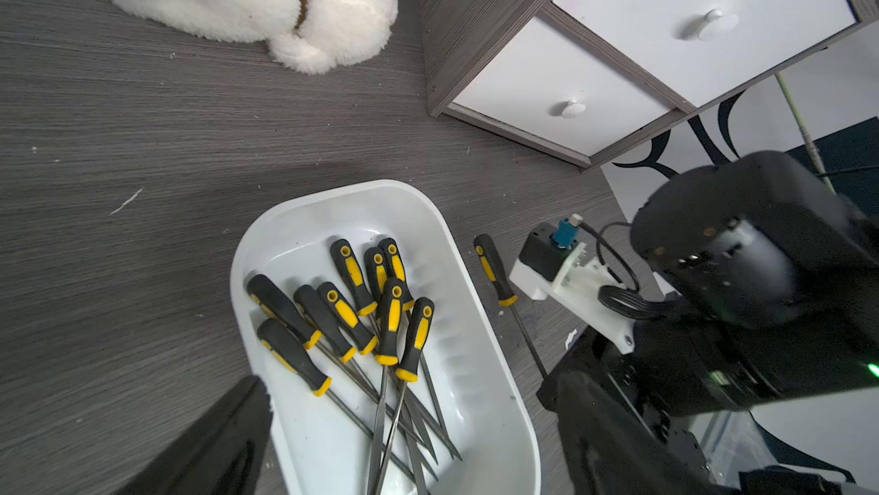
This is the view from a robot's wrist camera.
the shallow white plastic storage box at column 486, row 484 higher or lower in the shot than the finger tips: Lower
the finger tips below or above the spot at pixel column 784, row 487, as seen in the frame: Above
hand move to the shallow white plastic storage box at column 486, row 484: Right: 6.0cm; down: 20.1cm; forward: 7.4cm
